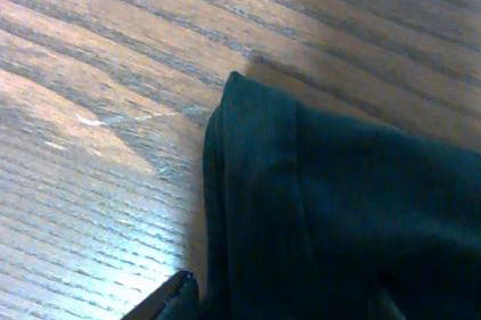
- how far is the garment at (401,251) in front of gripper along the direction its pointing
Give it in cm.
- 1.7 centimeters
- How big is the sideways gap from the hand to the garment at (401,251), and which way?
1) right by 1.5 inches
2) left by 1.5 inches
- 1
